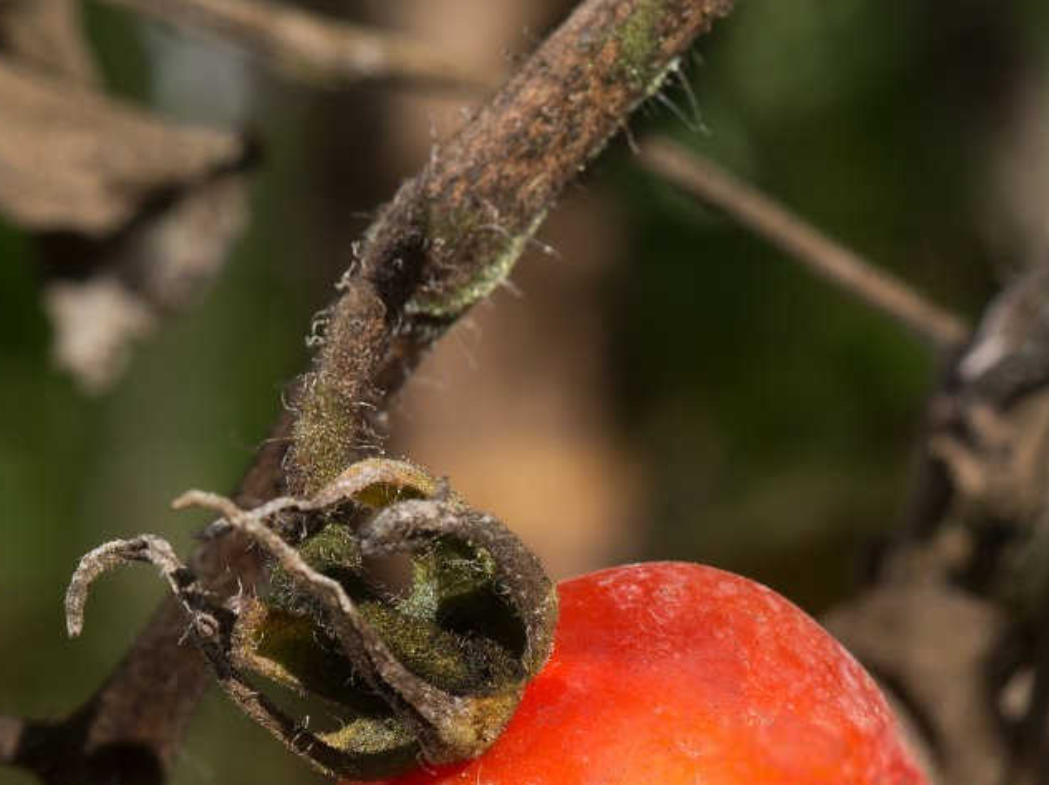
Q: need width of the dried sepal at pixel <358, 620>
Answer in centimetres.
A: 1.4cm
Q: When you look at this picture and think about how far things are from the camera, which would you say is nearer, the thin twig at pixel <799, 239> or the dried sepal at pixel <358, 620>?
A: the dried sepal
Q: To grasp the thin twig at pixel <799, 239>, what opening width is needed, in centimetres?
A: 0.2cm
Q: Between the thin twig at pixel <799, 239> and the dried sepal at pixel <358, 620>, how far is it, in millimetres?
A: 72mm
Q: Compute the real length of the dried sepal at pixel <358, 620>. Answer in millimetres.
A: 21mm
